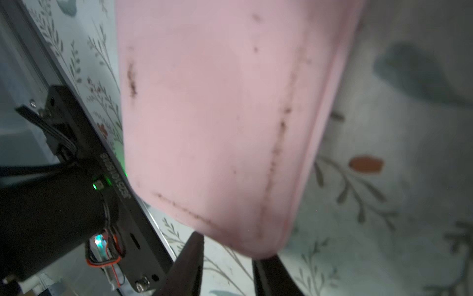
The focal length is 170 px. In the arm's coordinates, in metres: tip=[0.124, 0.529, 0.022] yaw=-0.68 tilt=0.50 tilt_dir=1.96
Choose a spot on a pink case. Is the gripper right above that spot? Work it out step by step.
Pink case: pixel (232, 69)
Spot straight below the gripper: (236, 229)
Offset right in the image ≈ 0.009 m (as if seen from straight overhead; perspective puts the point's pixel left of the landing spot)
Offset up in the image ≈ 0.081 m
Image right, in the arm's axes = (cos(yaw), sin(yaw)) = (cos(-0.68), sin(-0.68)) = (0.778, -0.629)
Image up, in the arm's axes = (-sin(yaw), cos(yaw)) = (0.629, 0.778)
Move = offset right × image right + offset up × image up = 0.009 × (0.778, -0.629) + 0.081 × (0.629, 0.778) = (0.058, 0.057) m
New position = tip + move = (0.124, 0.529) + (0.058, 0.057) = (0.182, 0.586) m
Distance to move = √(0.058² + 0.057²) = 0.081 m
Lined up (within 0.02 m)? 0.081 ≥ 0.02, so no
